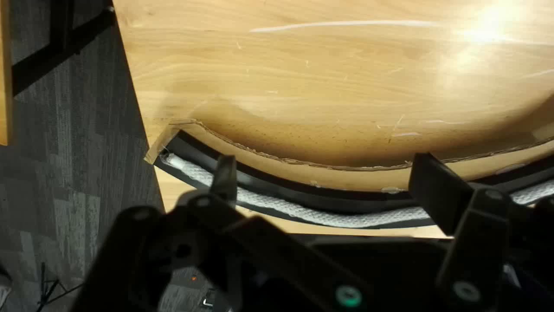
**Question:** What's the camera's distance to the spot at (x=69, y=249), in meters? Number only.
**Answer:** 2.091

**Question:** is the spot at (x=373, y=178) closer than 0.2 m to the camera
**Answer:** no

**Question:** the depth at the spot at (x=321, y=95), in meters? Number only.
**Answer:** 0.476

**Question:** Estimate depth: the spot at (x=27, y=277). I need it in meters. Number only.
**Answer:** 2.316

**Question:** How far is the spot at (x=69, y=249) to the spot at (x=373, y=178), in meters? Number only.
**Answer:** 2.262

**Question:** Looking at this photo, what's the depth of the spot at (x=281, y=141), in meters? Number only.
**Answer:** 0.524

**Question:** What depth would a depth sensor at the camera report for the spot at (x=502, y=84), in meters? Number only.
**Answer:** 0.450

